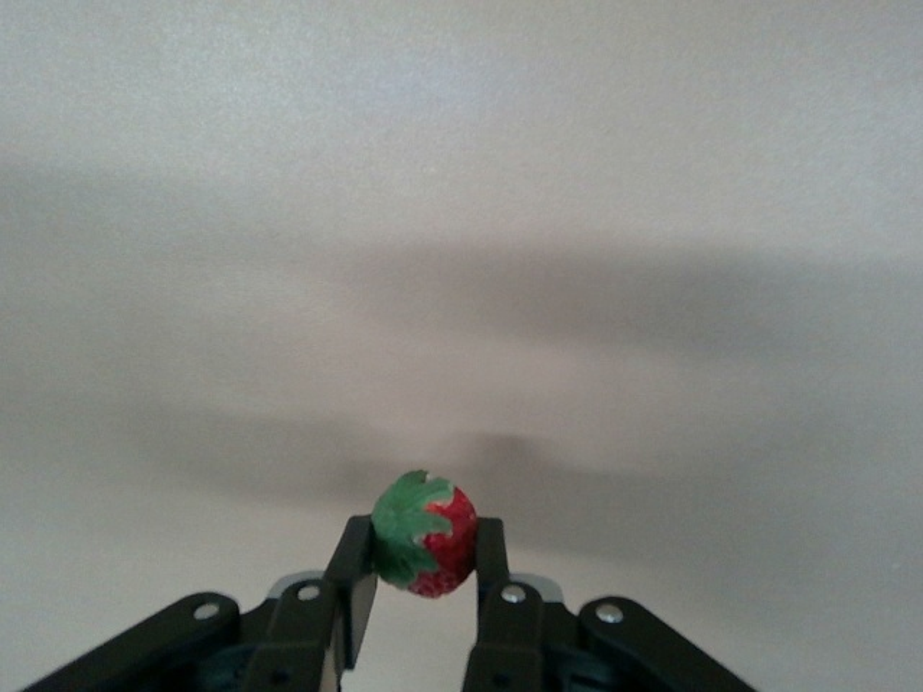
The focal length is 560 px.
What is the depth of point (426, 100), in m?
0.171
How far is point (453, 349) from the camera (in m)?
0.195
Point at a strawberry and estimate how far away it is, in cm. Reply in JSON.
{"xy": [424, 519], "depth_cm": 14.7}
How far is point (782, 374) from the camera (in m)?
0.192
